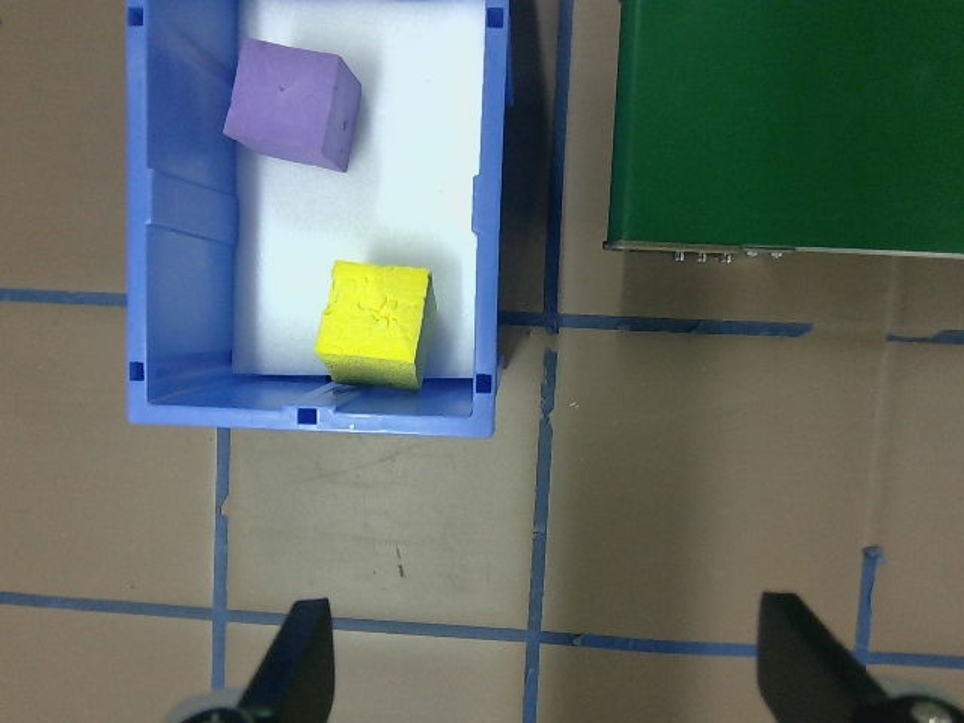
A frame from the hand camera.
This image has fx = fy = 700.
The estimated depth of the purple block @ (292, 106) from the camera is 16.2 inches.
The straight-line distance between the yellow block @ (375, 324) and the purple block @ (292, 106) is 5.4 inches.
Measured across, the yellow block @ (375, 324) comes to 2.5 inches.
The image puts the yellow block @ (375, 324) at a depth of 16.2 inches.
